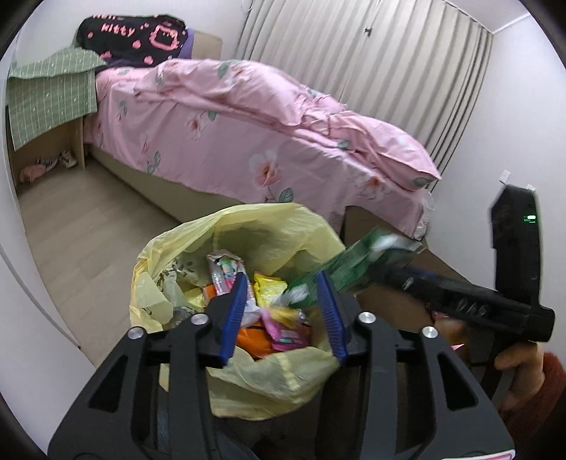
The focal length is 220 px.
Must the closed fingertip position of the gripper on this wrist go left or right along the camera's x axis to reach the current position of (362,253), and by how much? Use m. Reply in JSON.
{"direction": "right", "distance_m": 0.073}

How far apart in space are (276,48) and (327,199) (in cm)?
233.7

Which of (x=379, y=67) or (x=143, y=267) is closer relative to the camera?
(x=143, y=267)

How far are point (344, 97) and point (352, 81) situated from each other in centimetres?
21.5

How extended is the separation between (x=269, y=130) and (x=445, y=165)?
7.265 ft

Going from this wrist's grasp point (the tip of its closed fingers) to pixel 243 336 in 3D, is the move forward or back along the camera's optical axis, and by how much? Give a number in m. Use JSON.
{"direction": "forward", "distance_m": 0.096}

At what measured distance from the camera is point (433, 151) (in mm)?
1786

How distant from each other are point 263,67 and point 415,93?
6.509ft

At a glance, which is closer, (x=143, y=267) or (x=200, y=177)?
(x=143, y=267)

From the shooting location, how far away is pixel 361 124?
1.779ft

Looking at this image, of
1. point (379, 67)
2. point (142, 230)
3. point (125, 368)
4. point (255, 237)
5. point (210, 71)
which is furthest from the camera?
point (379, 67)

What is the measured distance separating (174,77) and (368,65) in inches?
79.12

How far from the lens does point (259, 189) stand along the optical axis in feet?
2.202

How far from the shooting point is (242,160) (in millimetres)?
646

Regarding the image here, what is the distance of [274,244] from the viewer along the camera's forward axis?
1.058 feet

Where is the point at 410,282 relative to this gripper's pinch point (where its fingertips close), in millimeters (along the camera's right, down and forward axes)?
(95, 6, 4)

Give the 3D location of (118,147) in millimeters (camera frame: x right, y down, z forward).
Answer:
(-850, -411, 851)

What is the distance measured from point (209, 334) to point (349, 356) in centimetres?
5.4

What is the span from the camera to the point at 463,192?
4.301ft

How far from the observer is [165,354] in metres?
0.065

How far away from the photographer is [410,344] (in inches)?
2.69

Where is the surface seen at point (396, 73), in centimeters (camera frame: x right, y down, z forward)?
(118.1, -155.8, 157.3)

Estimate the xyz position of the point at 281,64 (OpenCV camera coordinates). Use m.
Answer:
(0.016, -1.824, 1.969)

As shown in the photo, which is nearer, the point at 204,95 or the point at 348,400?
the point at 348,400

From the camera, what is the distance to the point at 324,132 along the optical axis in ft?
1.968

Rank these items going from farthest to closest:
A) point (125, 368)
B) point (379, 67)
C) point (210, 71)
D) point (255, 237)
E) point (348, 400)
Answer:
point (379, 67) > point (210, 71) > point (255, 237) > point (348, 400) > point (125, 368)

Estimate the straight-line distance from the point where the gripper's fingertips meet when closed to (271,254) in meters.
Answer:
0.194
